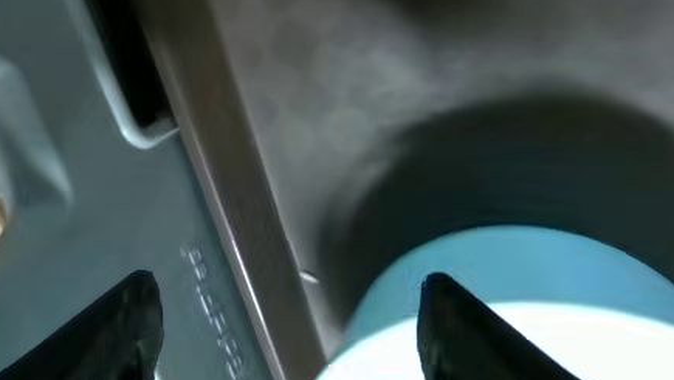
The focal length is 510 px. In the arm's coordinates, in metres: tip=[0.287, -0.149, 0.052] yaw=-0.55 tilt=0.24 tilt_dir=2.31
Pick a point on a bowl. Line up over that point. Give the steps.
Bowl: at (558, 293)
Where the gripper would land: (326, 165)
Offset right in the picture ~ 0.054 m
Offset up in the picture ~ -0.003 m
Picture right, in the arm's axes = (cos(yaw), sin(yaw)) = (cos(-0.55), sin(-0.55)) = (0.853, -0.523)
Picture up, in the arm's axes = (-sin(yaw), cos(yaw)) = (0.523, 0.853)
Move = offset right * picture right + offset up * picture up = 0.054 * (0.853, -0.523) + (-0.003) * (0.523, 0.853) = (0.044, -0.031) m
Target = tip + move = (0.287, -0.149) + (0.044, -0.031) = (0.331, -0.180) m
Length of the move = sqrt(0.044**2 + (-0.031)**2) = 0.054 m
Lined up before the move (within 0.02 m)? 0.054 >= 0.02, so no
